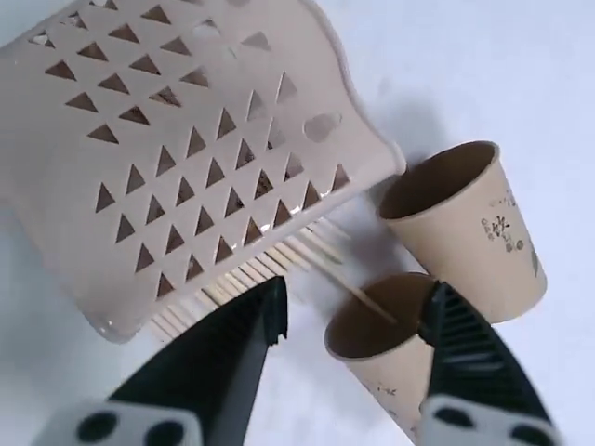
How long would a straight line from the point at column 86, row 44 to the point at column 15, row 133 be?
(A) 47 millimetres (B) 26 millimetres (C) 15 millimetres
A
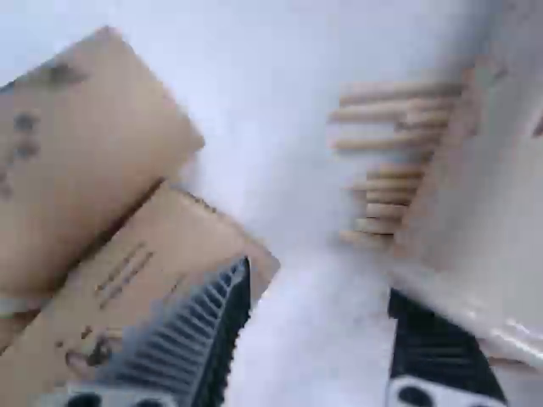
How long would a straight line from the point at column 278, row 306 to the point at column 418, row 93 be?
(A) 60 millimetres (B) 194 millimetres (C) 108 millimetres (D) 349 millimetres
C
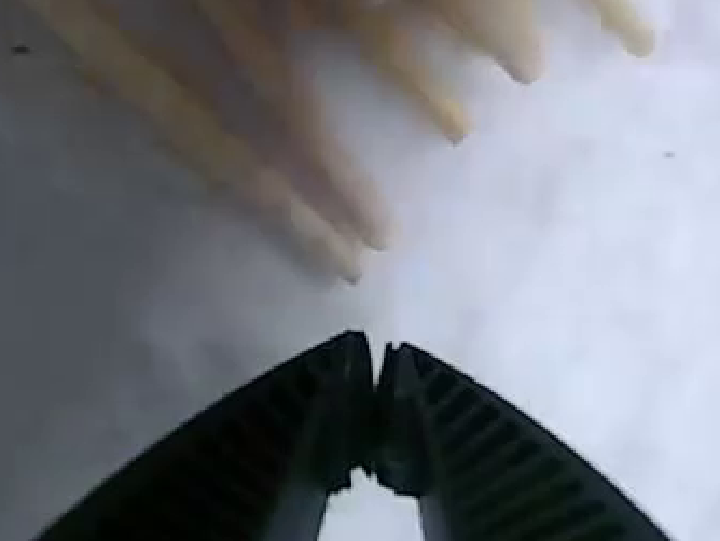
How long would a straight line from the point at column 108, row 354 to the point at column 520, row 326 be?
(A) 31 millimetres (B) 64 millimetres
B
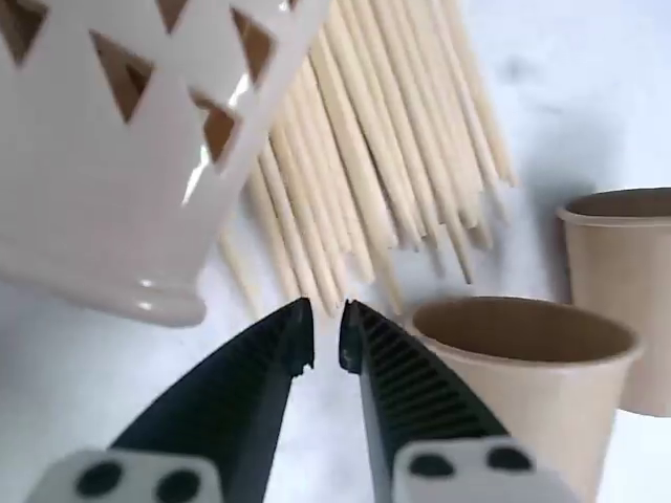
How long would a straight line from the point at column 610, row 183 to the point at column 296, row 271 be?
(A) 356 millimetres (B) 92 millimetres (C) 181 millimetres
C
